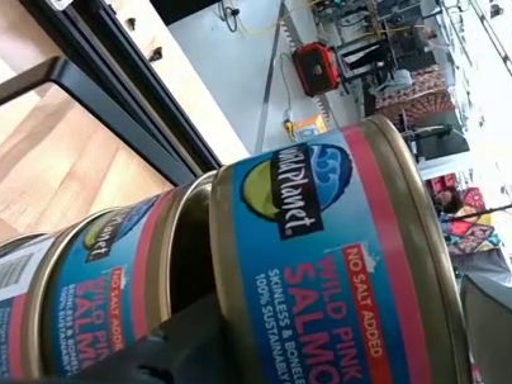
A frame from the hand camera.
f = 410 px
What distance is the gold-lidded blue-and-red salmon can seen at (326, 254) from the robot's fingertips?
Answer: 2.7 cm.
